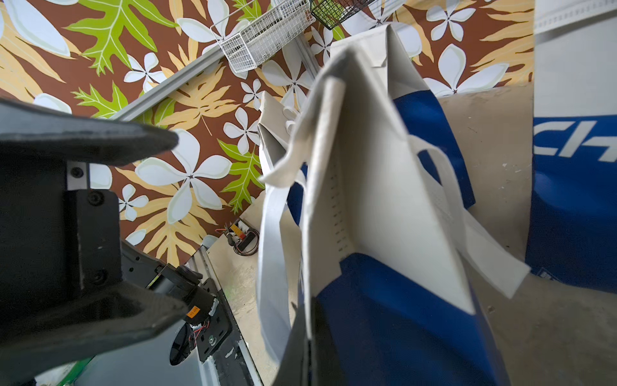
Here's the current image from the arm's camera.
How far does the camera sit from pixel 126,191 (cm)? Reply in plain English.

Pixel 126,191 lies at roughly 60.7 cm from the camera.

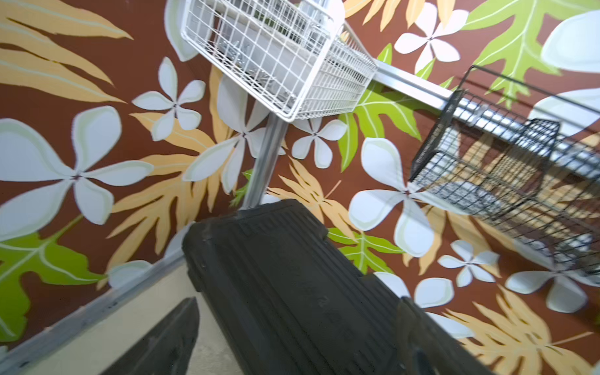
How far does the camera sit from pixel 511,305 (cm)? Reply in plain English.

Pixel 511,305 lies at roughly 43.4 cm from the camera.

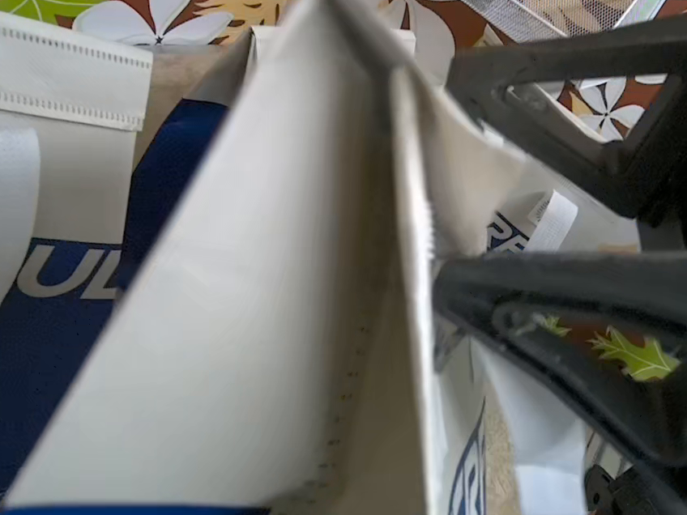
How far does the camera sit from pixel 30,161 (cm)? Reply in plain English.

Pixel 30,161 lies at roughly 24.3 cm from the camera.

